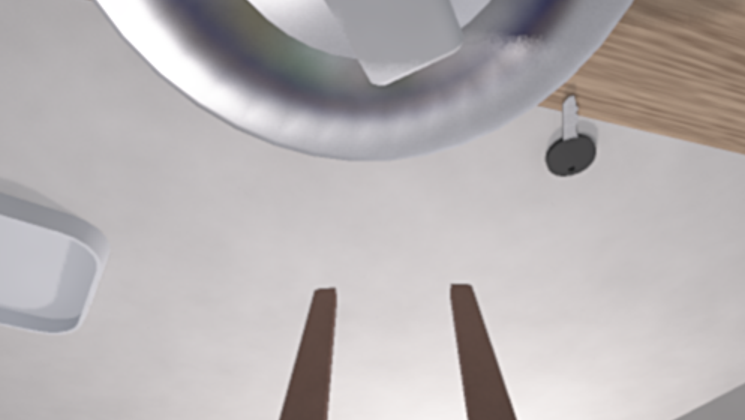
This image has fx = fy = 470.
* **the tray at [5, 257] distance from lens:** 268 mm
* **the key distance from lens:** 236 mm
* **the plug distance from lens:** 163 mm
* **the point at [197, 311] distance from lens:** 321 mm
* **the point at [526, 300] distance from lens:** 338 mm
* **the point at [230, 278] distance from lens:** 298 mm
